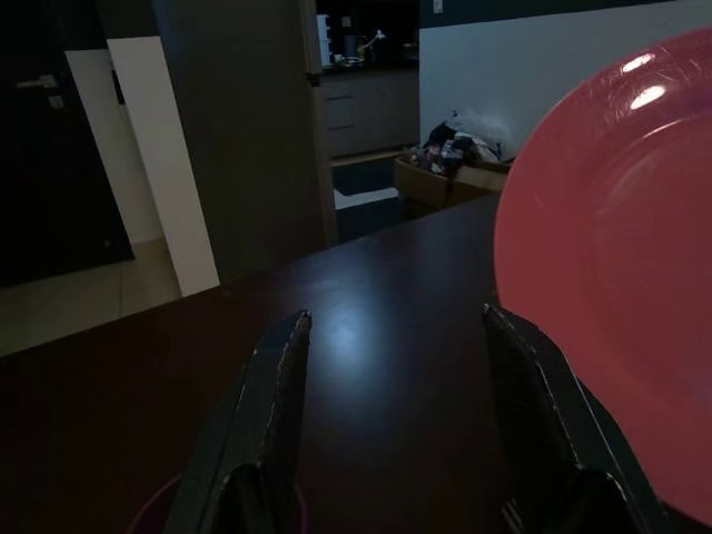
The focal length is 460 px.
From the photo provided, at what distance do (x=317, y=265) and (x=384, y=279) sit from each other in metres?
0.108

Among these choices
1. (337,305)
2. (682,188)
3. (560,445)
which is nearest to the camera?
(560,445)

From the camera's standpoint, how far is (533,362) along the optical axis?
0.084 meters

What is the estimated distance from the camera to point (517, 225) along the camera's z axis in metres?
0.209

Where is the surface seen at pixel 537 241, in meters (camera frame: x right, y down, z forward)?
(0.082, -0.011, 0.208)

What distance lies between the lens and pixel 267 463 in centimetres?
6.9

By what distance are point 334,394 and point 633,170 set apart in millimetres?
298

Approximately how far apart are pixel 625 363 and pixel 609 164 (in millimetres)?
93

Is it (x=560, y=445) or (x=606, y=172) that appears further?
(x=606, y=172)

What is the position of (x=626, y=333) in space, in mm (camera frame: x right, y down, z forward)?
(113, 28, 191)

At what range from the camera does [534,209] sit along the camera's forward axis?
0.212 m

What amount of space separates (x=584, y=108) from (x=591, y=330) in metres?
0.105

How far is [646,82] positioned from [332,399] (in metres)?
0.324

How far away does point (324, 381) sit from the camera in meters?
0.428

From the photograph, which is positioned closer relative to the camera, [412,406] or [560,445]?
[560,445]

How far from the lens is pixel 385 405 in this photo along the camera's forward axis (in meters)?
0.393

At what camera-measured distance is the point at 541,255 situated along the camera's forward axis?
206mm

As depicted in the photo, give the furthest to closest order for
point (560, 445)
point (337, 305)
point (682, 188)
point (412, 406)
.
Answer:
point (337, 305)
point (412, 406)
point (682, 188)
point (560, 445)

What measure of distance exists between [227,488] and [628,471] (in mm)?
58

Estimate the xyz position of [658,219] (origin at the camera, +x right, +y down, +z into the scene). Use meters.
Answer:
(0.134, -0.021, 0.202)

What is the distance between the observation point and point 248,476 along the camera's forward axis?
0.224ft

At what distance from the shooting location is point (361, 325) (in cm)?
51.1

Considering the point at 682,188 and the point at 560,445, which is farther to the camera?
the point at 682,188
